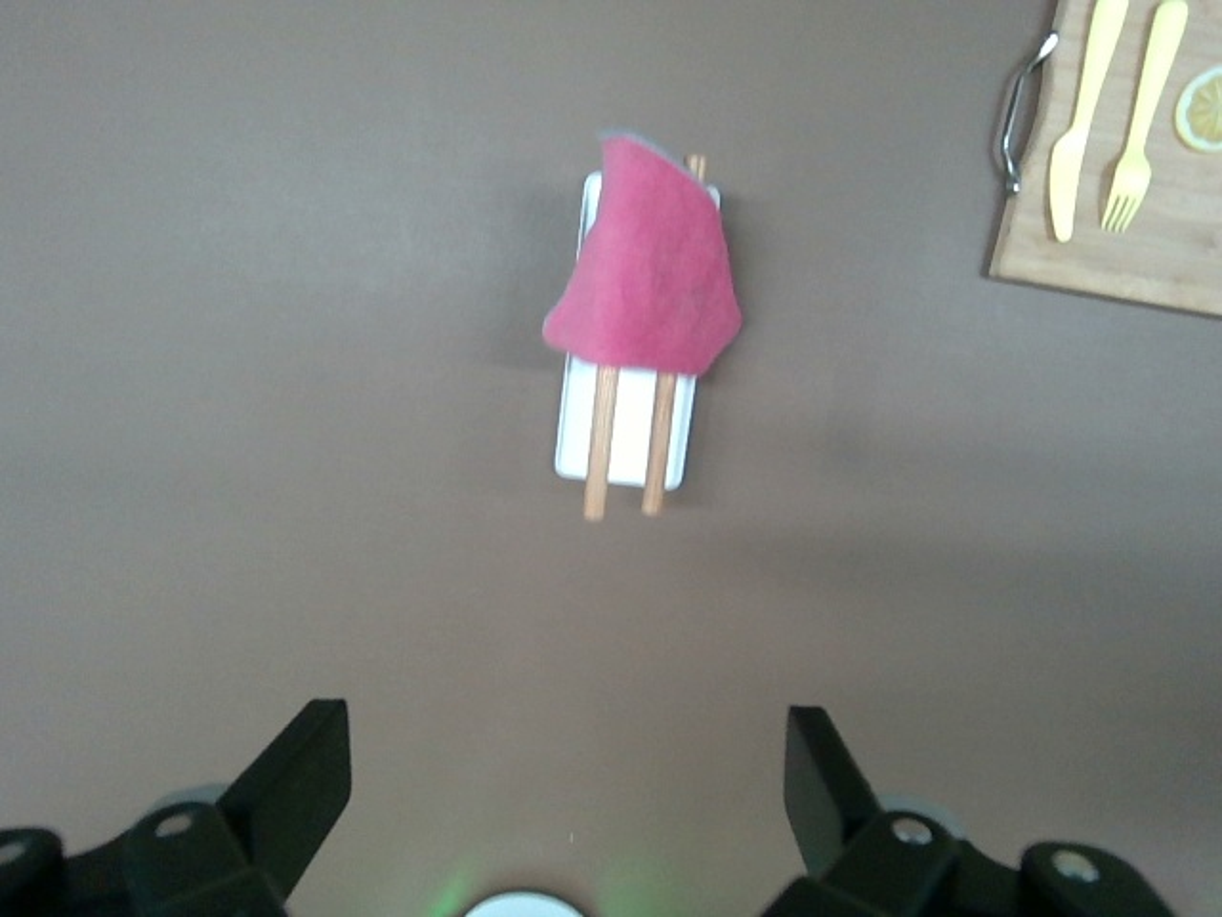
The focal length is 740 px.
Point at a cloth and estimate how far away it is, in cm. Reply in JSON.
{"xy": [646, 300], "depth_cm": 47.0}
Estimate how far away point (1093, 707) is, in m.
0.650
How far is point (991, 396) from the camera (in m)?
0.602
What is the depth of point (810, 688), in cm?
65.4
